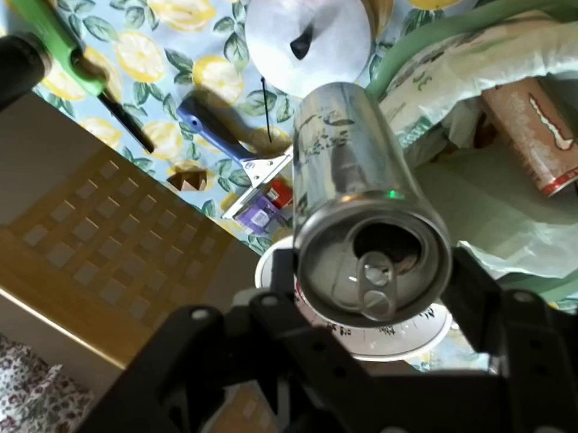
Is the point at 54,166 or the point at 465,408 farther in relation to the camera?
the point at 54,166

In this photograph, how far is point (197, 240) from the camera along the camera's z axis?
0.994 metres

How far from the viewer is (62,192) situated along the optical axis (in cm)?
84.9

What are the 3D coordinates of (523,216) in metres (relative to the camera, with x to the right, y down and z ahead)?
(0.212, 0.000, 0.398)

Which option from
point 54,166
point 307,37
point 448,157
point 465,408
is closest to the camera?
point 465,408

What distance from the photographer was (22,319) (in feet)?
3.931

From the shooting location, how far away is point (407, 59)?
0.449 metres

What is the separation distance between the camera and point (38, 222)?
810 mm

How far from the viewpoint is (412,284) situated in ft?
0.512

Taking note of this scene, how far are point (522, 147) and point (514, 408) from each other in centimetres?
37.6

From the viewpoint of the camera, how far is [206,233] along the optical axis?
40.06 inches

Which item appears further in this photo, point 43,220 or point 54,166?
point 54,166

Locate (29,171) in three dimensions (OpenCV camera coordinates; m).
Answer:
(-0.799, -0.138, 1.365)

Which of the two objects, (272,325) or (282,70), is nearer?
(272,325)

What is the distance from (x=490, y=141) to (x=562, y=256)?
0.200 meters

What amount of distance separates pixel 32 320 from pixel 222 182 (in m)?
0.837

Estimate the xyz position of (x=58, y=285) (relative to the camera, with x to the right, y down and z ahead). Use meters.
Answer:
(-0.419, 0.125, 0.804)

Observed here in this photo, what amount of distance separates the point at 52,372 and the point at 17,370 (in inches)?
3.18

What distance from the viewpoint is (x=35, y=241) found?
2.624 ft

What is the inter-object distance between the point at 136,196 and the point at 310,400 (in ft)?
3.025

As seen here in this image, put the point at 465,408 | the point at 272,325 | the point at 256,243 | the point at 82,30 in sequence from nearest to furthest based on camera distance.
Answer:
the point at 465,408 → the point at 272,325 → the point at 82,30 → the point at 256,243

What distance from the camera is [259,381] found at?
4.78 inches

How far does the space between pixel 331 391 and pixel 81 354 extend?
53.18 inches
